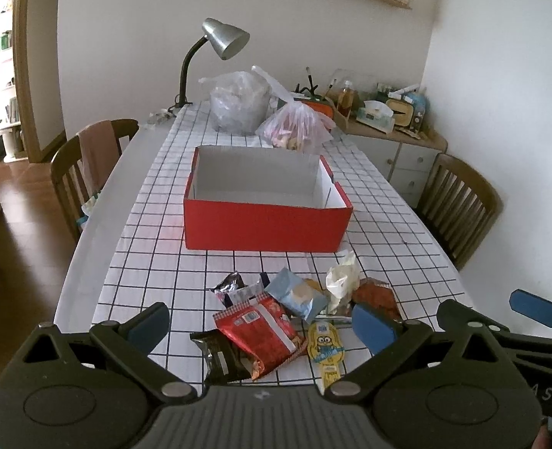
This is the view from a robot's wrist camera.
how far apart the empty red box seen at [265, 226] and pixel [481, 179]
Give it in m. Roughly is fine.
approx. 1.07 meters
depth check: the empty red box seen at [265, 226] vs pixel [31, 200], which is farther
pixel [31, 200]
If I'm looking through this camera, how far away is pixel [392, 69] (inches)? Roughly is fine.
approx. 49 inches
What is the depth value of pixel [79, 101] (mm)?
approx. 1019 millimeters
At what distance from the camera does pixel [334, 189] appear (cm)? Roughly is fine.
approx. 54 centimeters
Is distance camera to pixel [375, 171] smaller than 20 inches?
no
